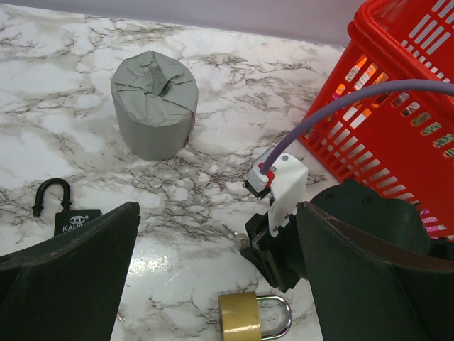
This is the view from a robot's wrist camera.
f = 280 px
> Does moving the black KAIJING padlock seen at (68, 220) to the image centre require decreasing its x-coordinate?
no
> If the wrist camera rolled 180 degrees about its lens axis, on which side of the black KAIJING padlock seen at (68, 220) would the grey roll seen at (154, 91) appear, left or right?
left
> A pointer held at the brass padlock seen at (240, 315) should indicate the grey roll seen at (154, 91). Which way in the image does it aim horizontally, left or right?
left
